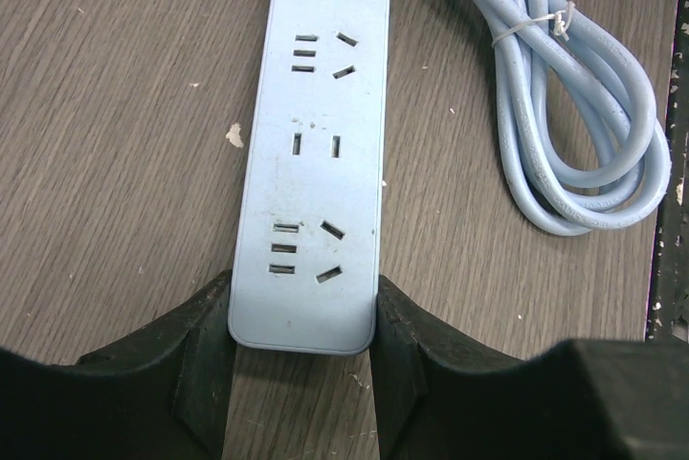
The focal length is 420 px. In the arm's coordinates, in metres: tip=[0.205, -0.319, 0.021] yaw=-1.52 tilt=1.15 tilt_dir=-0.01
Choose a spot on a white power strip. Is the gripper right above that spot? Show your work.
White power strip: at (306, 254)
Going straight down, the gripper lands at: (301, 282)
Offset right in the picture ≈ -0.002 m
Offset up in the picture ≈ 0.004 m
Picture right, in the arm's axes = (cos(yaw), sin(yaw)) = (cos(-1.52), sin(-1.52)) = (0.051, -0.999)
Picture up, in the arm's axes = (-sin(yaw), cos(yaw)) = (0.999, 0.051)
Move = offset right * picture right + offset up * picture up = -0.002 * (0.051, -0.999) + 0.004 * (0.999, 0.051) = (0.004, 0.002) m
New position = tip + move = (0.205, -0.319) + (0.004, 0.002) = (0.209, -0.317) m
Distance to move = sqrt(0.004^2 + 0.002^2) = 0.004 m
Lined up (within 0.02 m)? 0.004 < 0.02, so yes
